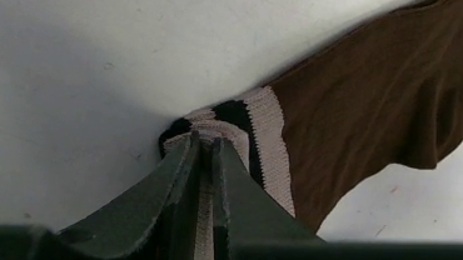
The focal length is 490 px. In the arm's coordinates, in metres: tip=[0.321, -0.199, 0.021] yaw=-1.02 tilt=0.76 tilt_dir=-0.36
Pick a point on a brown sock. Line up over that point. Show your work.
Brown sock: at (381, 98)
Going straight down, the gripper lands at: (185, 130)
Error right in the picture ≈ 0.090 m
Error up in the picture ≈ -0.012 m, ignoring height (the point only appears above the landing spot because of the viewpoint)
Picture right, in the arm's axes = (cos(yaw), sin(yaw)) = (cos(-1.02), sin(-1.02)) = (0.523, -0.852)
Picture up, in the arm's axes = (-sin(yaw), cos(yaw)) = (0.852, 0.523)
Move = error right × picture right + error up × picture up = 0.090 × (0.523, -0.852) + (-0.012) × (0.852, 0.523) = (0.037, -0.083) m
Target = tip + move = (0.321, -0.199) + (0.037, -0.083) = (0.358, -0.282) m
Distance to move = √(0.037² + (-0.083)²) = 0.091 m
Already lined up (within 0.02 m)? 0.091 ≥ 0.02, so no
